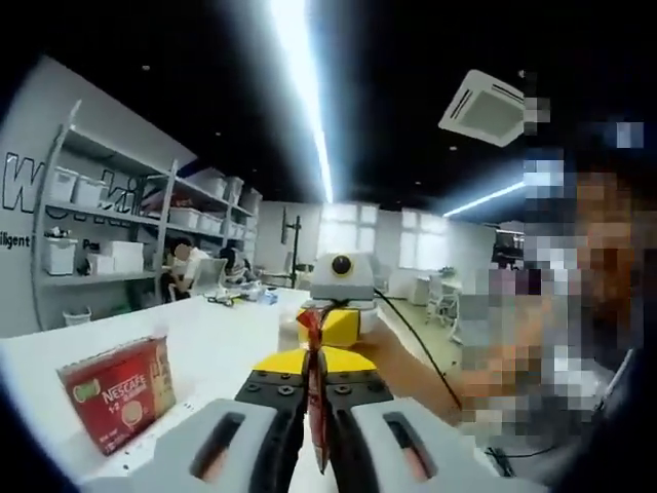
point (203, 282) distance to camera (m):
1.91
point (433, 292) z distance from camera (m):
3.70
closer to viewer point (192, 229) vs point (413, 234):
point (192, 229)
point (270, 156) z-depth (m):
3.31
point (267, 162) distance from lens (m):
3.56
